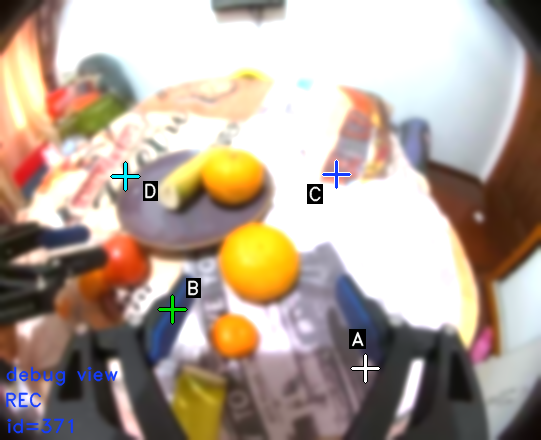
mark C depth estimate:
26.7 centimeters.
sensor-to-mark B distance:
8.1 centimeters.
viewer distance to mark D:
28.0 centimeters.
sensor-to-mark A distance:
12.4 centimeters.
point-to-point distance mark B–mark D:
29.5 centimeters.
